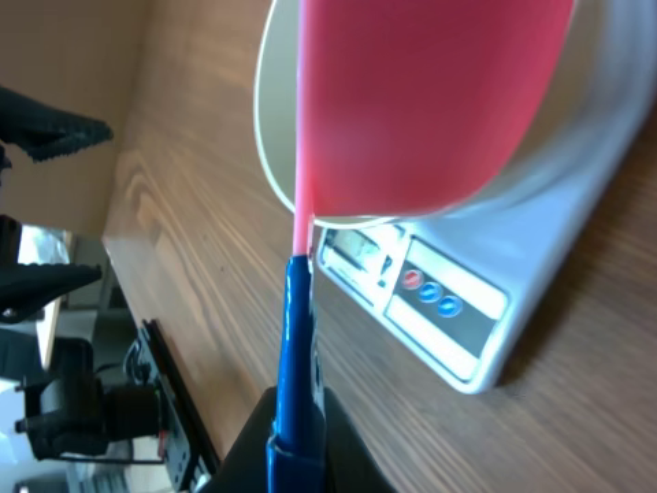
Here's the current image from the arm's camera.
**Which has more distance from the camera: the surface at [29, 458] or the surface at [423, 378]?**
The surface at [29, 458].

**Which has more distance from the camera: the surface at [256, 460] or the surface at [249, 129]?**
The surface at [249, 129].

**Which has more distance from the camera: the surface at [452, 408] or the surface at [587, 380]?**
The surface at [452, 408].

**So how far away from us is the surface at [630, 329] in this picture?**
19.4 centimetres.

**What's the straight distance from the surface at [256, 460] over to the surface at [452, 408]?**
21.8 centimetres.

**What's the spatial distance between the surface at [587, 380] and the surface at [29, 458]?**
47.6 centimetres.

